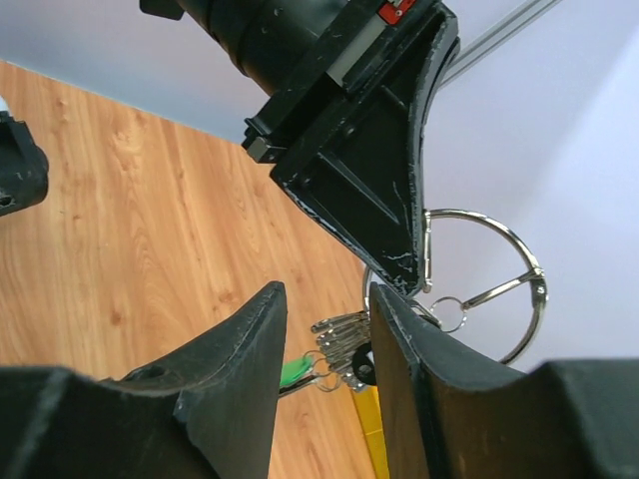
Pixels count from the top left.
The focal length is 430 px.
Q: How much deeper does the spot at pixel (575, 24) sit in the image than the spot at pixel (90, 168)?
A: 0.226 m
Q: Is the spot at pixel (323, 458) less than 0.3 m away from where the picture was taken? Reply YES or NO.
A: NO
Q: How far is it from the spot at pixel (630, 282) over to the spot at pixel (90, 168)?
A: 0.847 m
